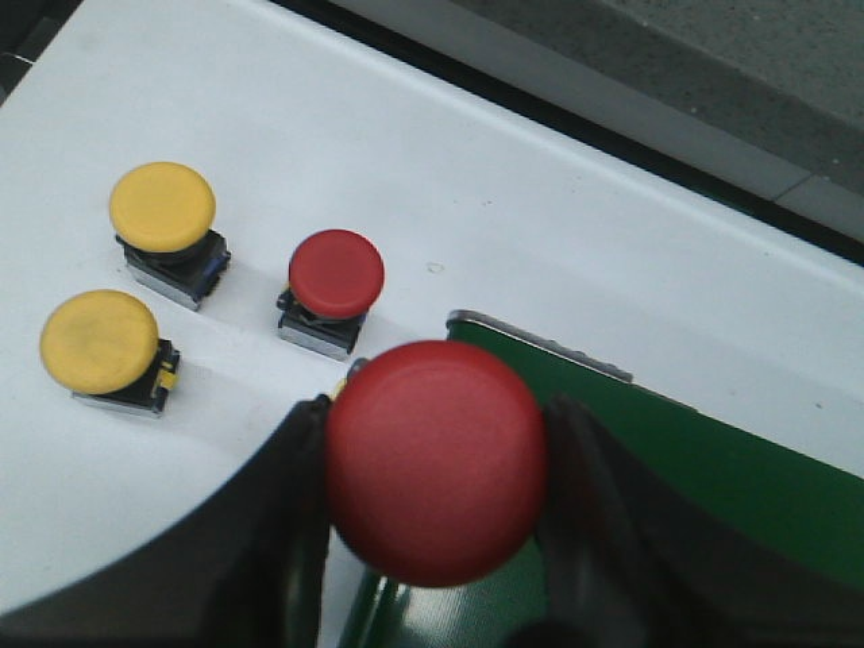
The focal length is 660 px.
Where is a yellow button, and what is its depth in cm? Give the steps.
Location: (164, 203)
Opposite edges: (162, 162), (162, 251)
Apparent size = 251 - 162 = 89 px
Real size ≈ 3.6 cm
Depth = focal length · real size / apparent size = 660 · 3.6 / 89 = 26.7 cm
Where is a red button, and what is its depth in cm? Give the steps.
Location: (436, 438)
Opposite edges: (436, 342), (436, 585)
Apparent size = 585 - 342 = 243 px
Real size ≈ 4.0 cm
Depth = focal length · real size / apparent size = 660 · 4.0 / 243 = 10.9 cm
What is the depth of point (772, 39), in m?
0.334
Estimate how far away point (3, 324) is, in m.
0.300
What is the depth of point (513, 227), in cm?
37.7
